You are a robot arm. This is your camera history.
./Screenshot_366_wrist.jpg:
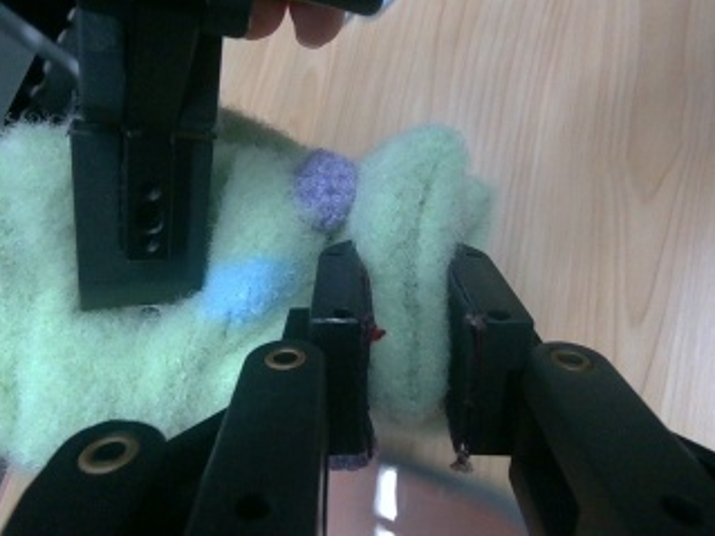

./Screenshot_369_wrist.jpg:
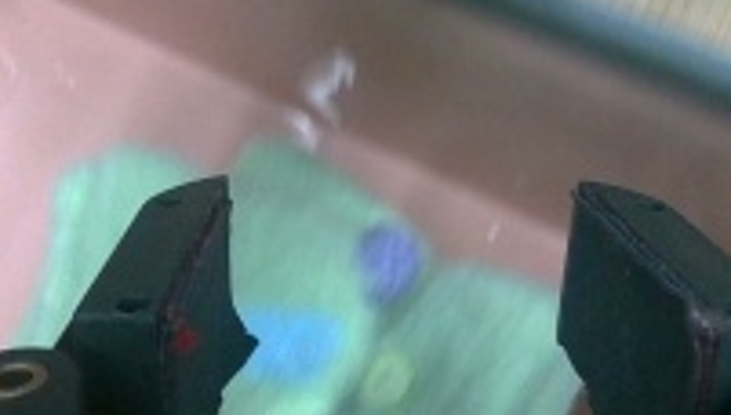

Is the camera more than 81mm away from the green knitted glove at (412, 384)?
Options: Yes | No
Yes
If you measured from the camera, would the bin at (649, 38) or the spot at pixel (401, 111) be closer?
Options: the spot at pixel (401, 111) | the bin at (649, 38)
the bin at (649, 38)
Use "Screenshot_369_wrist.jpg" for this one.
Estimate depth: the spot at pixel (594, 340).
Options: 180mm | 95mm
95mm
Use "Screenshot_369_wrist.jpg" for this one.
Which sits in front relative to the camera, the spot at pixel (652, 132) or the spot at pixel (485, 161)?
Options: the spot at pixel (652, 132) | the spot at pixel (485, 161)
the spot at pixel (652, 132)
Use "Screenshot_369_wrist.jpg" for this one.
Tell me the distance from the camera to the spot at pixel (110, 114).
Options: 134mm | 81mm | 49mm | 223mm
223mm
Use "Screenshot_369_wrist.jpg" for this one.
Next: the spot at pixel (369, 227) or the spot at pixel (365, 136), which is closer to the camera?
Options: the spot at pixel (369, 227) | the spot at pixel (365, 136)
the spot at pixel (369, 227)
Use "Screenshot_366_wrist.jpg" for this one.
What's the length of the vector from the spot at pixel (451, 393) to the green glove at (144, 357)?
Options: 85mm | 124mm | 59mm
59mm
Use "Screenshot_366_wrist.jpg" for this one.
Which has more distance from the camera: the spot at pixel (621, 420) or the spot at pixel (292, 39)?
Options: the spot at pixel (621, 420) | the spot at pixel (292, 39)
the spot at pixel (292, 39)
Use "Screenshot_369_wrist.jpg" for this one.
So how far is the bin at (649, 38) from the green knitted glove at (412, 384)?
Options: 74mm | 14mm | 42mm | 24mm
74mm
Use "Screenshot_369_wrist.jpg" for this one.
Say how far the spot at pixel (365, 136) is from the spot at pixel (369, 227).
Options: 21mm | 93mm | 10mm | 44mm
44mm
